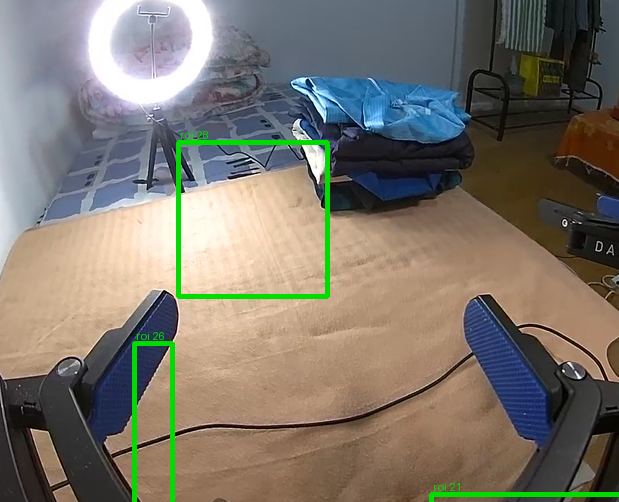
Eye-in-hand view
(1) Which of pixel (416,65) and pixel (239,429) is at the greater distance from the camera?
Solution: pixel (416,65)
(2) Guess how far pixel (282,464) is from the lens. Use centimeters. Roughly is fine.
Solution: approximately 29 cm
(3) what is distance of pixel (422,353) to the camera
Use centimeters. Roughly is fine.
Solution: approximately 39 cm
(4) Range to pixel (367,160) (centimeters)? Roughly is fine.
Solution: approximately 56 cm
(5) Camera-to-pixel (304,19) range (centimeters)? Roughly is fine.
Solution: approximately 150 cm
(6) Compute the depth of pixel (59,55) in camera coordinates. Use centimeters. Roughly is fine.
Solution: approximately 82 cm
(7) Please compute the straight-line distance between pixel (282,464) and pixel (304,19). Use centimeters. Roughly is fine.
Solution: approximately 186 cm
